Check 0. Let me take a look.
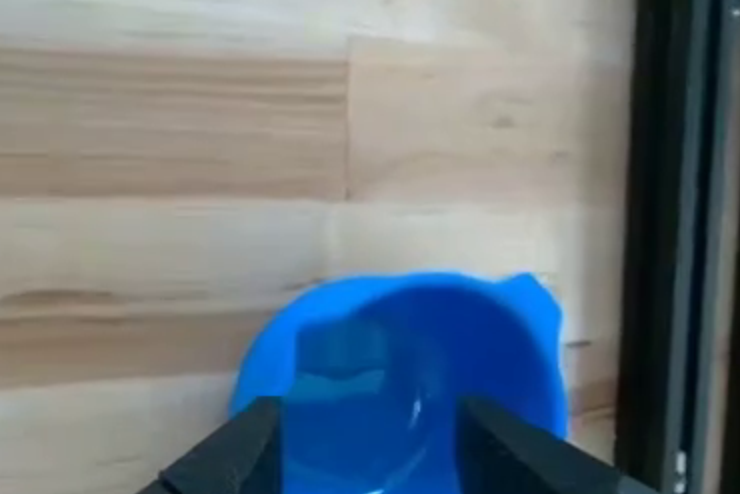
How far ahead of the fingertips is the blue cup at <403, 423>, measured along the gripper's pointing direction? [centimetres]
The approach depth from the fingertips to the blue cup at <403, 423> is about 6.0 centimeters.
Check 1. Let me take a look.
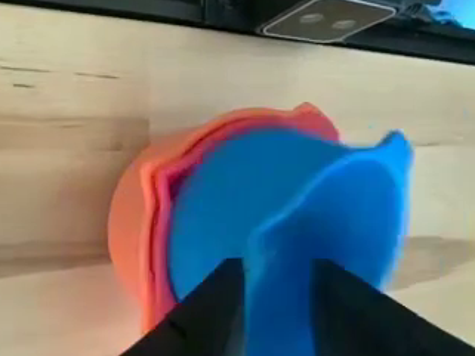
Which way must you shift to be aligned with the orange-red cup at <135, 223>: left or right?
From the hand's current position, the orange-red cup at <135, 223> is to the left.
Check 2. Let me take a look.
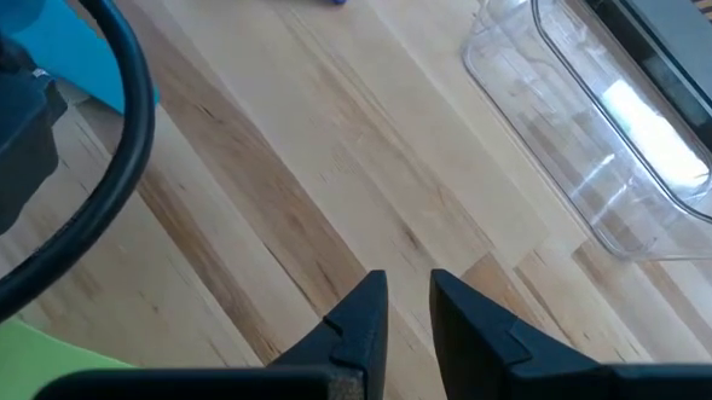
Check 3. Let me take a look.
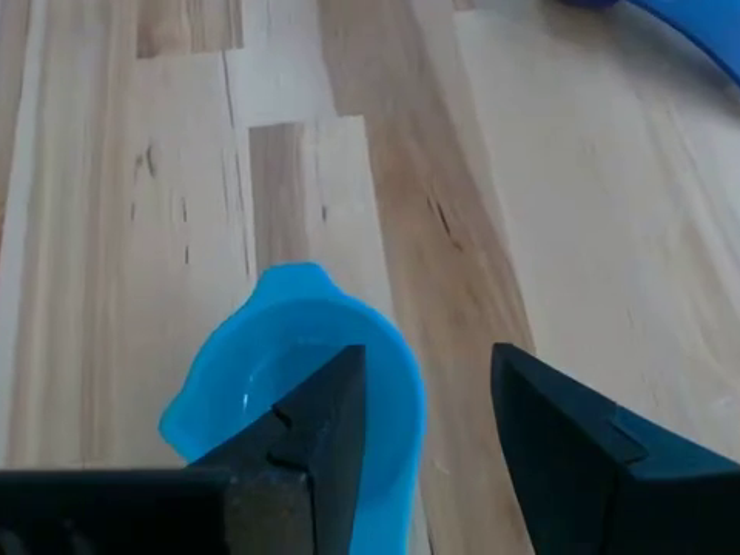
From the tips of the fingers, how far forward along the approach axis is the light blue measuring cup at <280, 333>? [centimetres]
Along where the gripper points, the separation between its tips and the light blue measuring cup at <280, 333> is 2.9 centimeters.
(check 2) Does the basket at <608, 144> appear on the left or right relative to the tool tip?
To bring the tool in line with the basket at <608, 144>, nudge it right.
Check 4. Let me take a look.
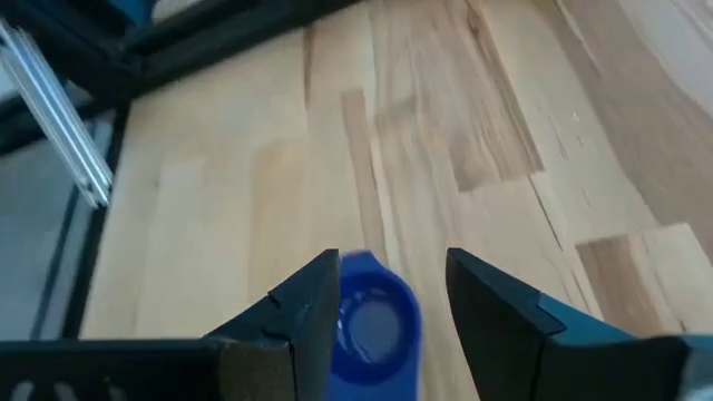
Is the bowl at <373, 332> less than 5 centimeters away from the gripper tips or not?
No.
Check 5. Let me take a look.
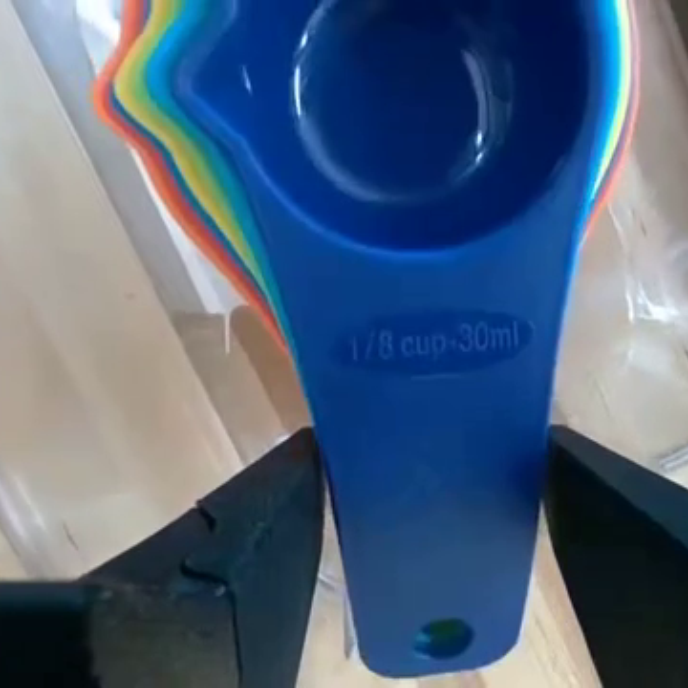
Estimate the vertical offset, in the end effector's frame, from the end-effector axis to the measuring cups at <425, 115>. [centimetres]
In the wrist camera image, the vertical offset of the measuring cups at <425, 115> from the gripper's pointing line is 5.5 centimeters up.
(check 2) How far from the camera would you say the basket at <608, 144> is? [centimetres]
From the lens, the basket at <608, 144> is about 33.5 centimeters away.
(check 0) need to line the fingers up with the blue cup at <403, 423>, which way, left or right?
The blue cup at <403, 423> is positioned to the gripper's right.
